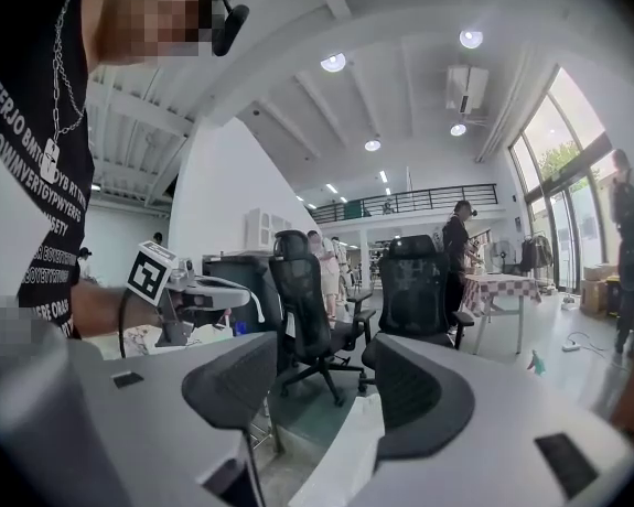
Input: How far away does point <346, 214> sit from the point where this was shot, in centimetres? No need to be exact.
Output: about 685 centimetres
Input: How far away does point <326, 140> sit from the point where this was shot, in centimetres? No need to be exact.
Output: about 599 centimetres
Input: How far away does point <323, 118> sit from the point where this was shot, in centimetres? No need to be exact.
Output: about 502 centimetres
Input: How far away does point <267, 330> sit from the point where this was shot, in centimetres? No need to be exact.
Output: about 124 centimetres
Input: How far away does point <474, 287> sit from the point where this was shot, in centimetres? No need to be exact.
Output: about 119 centimetres
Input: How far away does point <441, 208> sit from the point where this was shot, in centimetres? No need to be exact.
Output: about 501 centimetres
